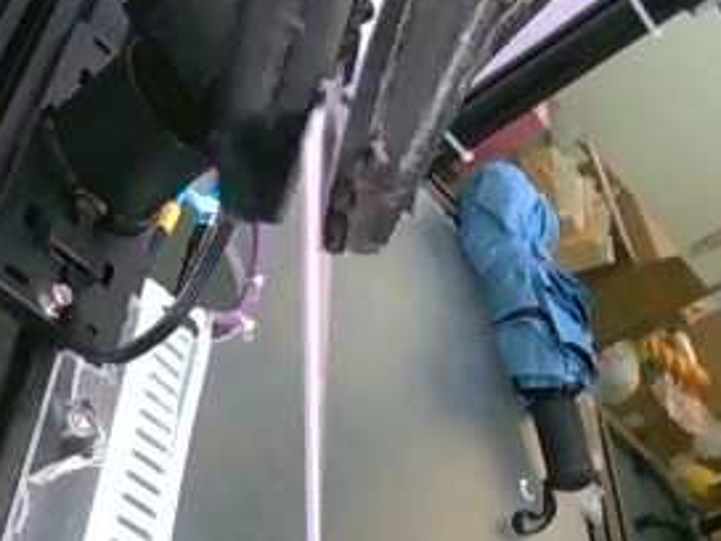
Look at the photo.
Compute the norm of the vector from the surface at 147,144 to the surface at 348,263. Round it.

The distance is about 25 cm.

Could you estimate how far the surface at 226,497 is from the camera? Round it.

44 cm or so.

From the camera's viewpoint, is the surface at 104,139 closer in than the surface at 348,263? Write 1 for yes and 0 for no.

1

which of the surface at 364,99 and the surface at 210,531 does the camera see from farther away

The surface at 210,531 is the more distant one.

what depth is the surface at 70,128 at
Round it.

44 cm or so.

